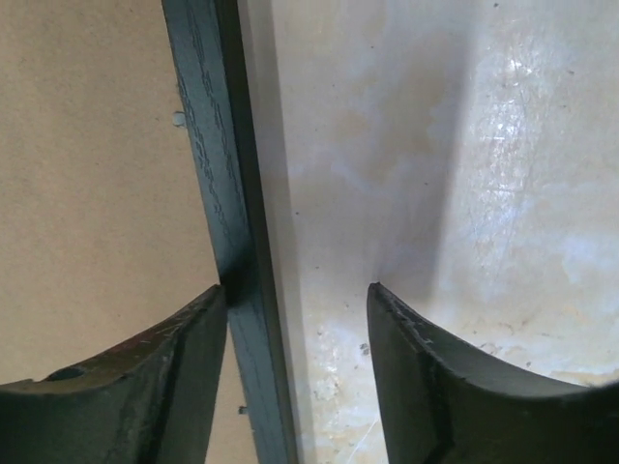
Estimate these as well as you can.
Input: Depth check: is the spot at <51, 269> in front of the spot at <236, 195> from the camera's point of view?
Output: no
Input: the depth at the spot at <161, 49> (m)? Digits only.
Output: 0.123
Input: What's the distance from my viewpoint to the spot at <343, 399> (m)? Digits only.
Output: 0.183
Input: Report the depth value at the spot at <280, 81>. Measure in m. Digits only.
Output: 0.123
